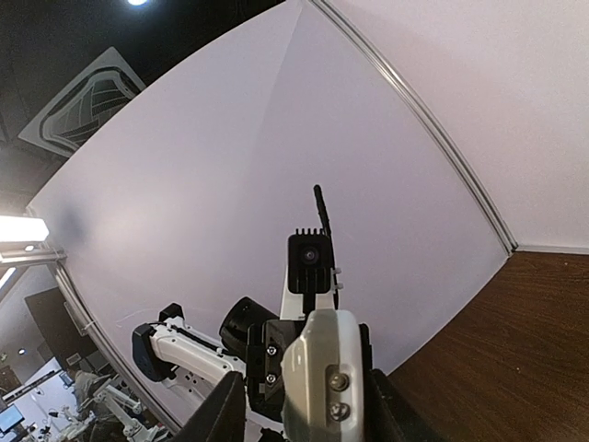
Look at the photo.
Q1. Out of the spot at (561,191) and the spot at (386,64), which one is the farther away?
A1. The spot at (386,64)

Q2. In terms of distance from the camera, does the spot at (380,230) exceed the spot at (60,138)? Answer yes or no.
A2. No

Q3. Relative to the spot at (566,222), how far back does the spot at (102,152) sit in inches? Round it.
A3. 7 inches

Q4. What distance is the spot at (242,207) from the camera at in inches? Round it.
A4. 28 inches

